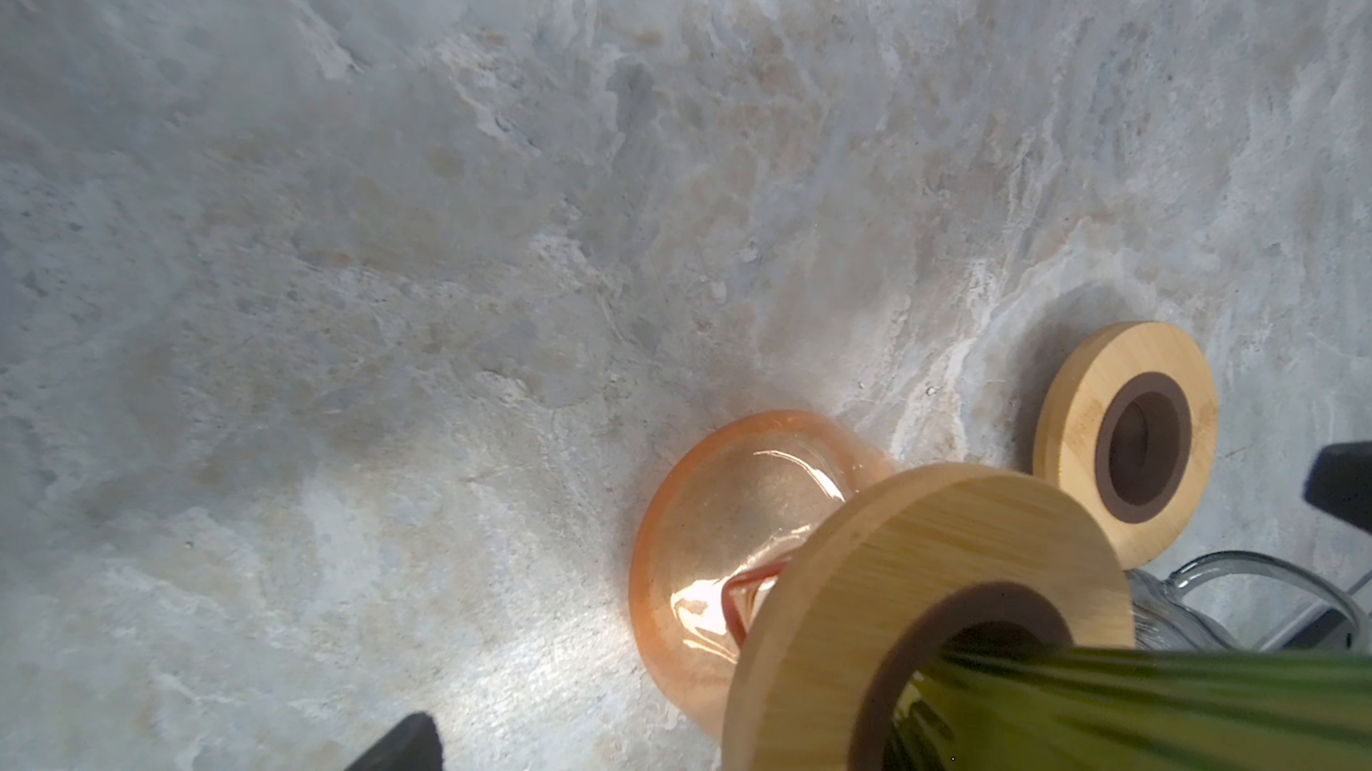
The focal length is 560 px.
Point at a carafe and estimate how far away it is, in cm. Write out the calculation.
Location: (708, 533)
Opposite edges: (649, 673), (819, 414)
Size in pixels = sqrt((819 - 649)^2 + (673 - 414)^2) = 310 px
True size ≈ 10.3 cm
Depth = focal length * true size / size in pixels = 560 * 10.3 / 310 = 18.6 cm
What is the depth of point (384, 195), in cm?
15.1
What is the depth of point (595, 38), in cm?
16.5
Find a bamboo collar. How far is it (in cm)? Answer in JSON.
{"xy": [864, 569], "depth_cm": 9.9}
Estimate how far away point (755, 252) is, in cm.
19.1
